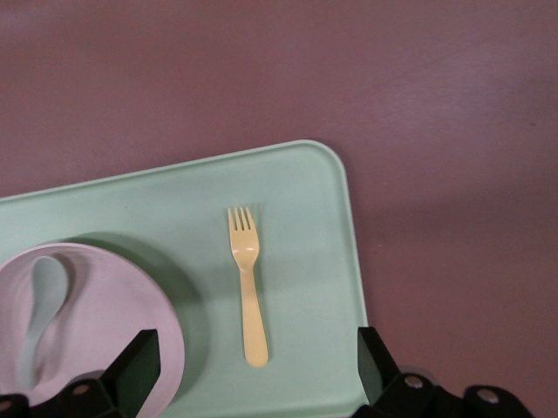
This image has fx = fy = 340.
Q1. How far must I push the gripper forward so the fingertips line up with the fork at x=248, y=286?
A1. 145 millimeters

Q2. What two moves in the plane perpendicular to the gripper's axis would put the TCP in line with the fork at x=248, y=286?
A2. 18 millimeters left and 28 millimeters down

